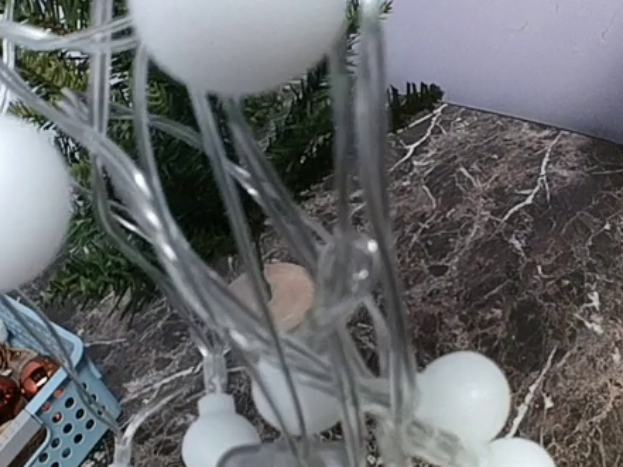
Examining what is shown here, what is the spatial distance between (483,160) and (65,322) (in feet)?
1.603

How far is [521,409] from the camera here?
28.6 centimetres

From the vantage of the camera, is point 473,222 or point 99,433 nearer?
point 99,433

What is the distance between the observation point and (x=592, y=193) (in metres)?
0.435

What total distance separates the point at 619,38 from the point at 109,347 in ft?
2.184

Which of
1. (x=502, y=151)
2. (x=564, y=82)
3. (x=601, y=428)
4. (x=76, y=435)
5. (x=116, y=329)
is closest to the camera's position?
(x=601, y=428)

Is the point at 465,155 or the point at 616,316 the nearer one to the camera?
the point at 616,316

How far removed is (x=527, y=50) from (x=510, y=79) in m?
0.056

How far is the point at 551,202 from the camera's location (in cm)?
43.9

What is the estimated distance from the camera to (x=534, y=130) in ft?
1.807

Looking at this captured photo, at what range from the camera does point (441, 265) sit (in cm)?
40.9

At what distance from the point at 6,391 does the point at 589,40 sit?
0.743 m

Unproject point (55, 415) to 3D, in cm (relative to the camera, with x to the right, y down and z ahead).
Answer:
(-18.0, 12.9, 29.3)

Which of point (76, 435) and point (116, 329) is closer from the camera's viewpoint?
point (76, 435)

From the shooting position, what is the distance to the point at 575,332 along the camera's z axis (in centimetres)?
32.0

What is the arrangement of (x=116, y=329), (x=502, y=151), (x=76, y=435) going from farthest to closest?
(x=502, y=151), (x=116, y=329), (x=76, y=435)

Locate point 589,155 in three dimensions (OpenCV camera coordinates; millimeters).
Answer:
(317, -89, 485)

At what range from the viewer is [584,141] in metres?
0.509

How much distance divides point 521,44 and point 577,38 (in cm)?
8.5

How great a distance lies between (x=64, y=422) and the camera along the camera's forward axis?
0.966 ft

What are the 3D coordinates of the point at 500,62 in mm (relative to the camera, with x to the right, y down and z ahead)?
(274, -245, 633)

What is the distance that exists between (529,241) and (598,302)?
0.091 m

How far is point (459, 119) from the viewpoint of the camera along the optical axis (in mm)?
610
